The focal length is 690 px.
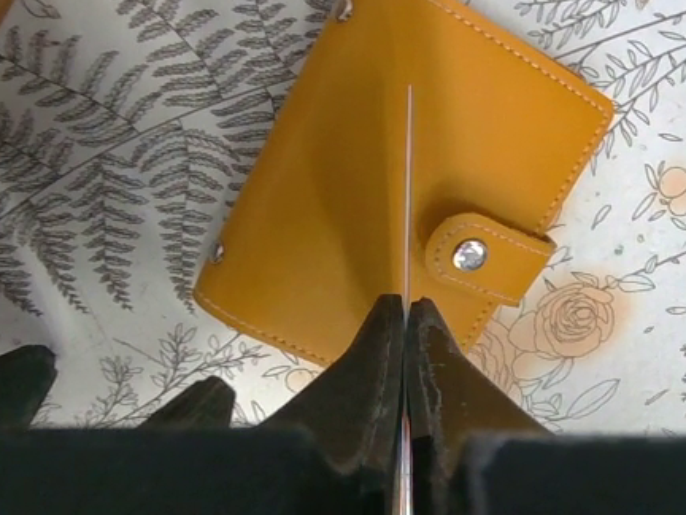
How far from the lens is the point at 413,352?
0.364 feet

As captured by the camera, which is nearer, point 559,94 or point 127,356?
point 559,94

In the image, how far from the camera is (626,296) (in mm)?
210

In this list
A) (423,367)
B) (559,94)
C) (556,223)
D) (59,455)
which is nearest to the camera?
(59,455)

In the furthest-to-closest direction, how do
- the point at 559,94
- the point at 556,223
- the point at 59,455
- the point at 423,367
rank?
the point at 556,223 > the point at 559,94 > the point at 423,367 > the point at 59,455

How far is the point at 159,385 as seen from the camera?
0.217 m

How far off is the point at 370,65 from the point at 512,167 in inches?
1.83

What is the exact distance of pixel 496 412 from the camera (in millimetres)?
85

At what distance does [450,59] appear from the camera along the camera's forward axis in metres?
0.169

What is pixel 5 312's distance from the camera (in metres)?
0.208

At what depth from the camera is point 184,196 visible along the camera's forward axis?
0.645 feet

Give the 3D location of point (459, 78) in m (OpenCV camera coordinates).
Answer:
(0.030, -0.046, 0.171)

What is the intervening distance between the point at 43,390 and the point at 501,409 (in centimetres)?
16.1

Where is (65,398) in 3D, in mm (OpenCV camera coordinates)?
(-83, 42, 218)

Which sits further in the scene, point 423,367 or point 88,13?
point 88,13

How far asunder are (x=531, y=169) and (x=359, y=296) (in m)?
0.058

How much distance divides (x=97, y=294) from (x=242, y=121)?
0.066 meters

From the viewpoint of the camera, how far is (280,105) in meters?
0.184

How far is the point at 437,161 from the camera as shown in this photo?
179 mm

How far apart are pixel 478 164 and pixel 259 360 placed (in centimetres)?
9.0

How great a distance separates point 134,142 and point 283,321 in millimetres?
63

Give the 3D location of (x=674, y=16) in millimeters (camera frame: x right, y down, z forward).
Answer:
(93, -67, 181)
